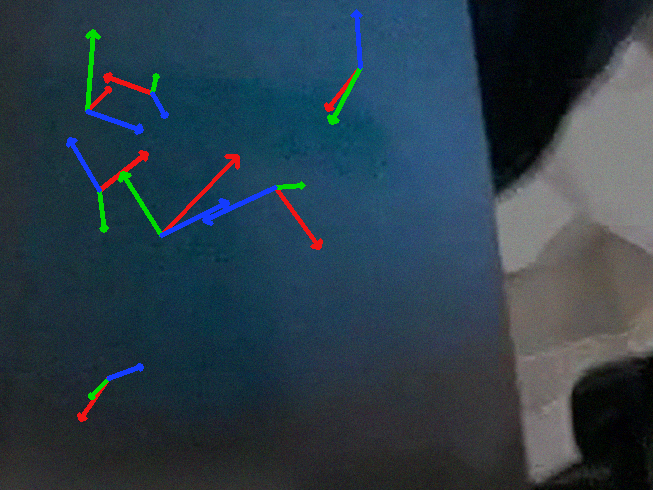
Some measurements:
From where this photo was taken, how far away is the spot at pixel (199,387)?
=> 0.048 m
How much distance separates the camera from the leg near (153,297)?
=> 0.050 m
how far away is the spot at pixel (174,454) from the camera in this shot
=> 0.046 m
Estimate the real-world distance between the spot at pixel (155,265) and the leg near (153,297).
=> 0.002 m
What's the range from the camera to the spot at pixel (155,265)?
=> 0.051 m
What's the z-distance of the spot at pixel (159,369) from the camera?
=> 0.048 m
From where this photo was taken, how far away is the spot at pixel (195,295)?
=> 0.051 m
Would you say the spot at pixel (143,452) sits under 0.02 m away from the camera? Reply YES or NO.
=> NO
